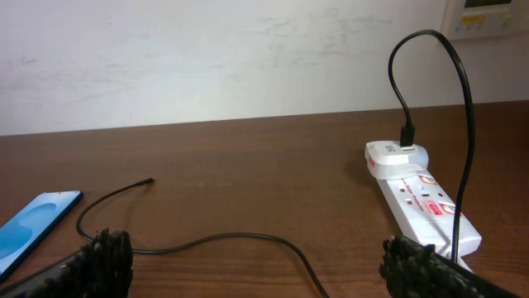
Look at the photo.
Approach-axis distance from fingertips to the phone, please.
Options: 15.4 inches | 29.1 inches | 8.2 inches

8.2 inches

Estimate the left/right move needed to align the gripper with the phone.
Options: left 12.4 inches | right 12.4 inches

left 12.4 inches

